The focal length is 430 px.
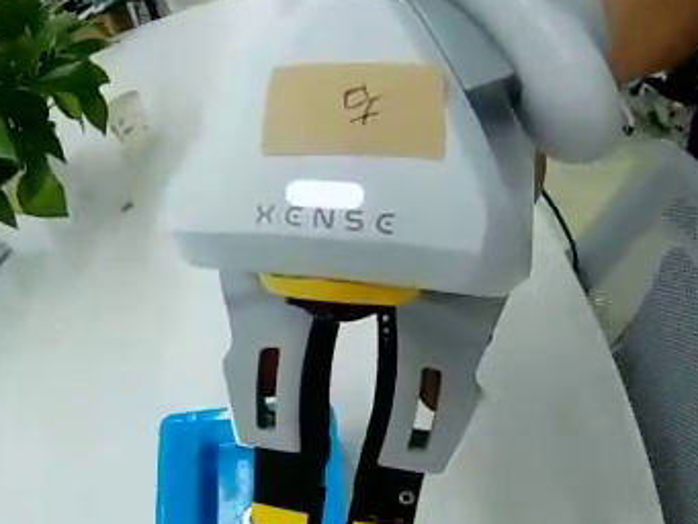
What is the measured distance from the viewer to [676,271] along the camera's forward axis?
298mm

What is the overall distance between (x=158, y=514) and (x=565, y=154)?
0.279 metres

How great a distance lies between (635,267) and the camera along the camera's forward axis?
0.339 metres

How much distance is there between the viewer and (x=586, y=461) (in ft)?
0.856

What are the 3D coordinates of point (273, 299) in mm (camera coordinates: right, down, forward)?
(-23, 11, 127)

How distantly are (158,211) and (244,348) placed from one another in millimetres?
427

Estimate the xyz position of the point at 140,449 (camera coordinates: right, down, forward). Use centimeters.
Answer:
(-17.3, 14.9, 30.1)

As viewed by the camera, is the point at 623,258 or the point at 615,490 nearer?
the point at 615,490

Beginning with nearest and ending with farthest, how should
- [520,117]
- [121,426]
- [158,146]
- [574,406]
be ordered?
[520,117] < [574,406] < [121,426] < [158,146]

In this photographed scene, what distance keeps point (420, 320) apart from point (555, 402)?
24.1 centimetres

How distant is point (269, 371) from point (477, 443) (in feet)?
0.702

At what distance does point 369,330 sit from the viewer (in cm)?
35.6

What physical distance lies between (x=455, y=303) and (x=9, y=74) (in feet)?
1.579

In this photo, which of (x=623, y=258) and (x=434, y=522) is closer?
(x=434, y=522)

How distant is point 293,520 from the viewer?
0.414 feet

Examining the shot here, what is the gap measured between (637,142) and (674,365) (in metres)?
2.002

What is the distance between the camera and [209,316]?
38.3 cm

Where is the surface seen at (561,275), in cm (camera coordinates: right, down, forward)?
(20.0, 0.6, 37.3)

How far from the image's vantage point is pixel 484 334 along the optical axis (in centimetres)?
11.9

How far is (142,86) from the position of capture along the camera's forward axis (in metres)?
0.809

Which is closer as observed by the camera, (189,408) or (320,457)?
(320,457)

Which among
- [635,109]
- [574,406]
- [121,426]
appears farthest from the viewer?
[635,109]

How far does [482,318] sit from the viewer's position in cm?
11.9
